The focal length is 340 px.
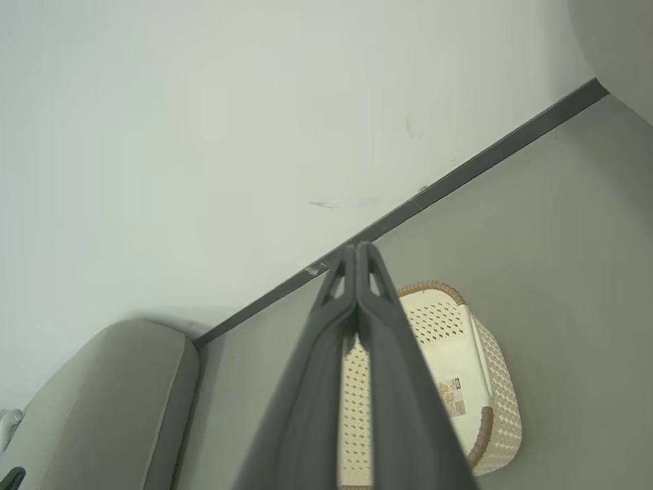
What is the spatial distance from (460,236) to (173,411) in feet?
3.016

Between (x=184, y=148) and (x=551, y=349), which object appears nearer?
(x=551, y=349)

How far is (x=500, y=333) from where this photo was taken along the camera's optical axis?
0.475 meters

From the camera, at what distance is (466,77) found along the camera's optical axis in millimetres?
507

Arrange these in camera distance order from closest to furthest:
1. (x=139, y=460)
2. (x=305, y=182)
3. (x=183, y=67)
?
(x=183, y=67) < (x=305, y=182) < (x=139, y=460)

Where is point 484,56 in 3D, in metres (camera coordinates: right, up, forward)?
(0.236, 0.281, 0.481)

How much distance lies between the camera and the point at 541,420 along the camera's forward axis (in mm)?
390

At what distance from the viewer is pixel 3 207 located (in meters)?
0.706

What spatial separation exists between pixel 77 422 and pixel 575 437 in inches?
40.10

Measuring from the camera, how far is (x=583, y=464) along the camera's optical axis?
0.341 meters

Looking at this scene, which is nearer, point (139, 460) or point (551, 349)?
point (551, 349)

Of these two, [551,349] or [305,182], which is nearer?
[551,349]

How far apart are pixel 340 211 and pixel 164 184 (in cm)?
36.4

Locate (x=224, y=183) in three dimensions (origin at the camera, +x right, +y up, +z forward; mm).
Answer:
(-202, 124, 679)

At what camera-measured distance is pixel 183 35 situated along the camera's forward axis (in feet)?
1.543

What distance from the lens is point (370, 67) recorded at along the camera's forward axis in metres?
0.499

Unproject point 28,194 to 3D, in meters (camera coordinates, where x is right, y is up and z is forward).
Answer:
(-0.603, 0.103, 0.684)

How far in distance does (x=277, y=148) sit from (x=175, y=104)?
0.583 ft

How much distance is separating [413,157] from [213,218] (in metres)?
0.448

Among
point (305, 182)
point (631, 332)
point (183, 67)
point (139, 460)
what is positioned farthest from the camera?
point (139, 460)

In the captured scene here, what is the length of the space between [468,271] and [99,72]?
66.2 cm

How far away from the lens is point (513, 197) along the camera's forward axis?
1.852 feet

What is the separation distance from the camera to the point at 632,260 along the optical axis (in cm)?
39.4
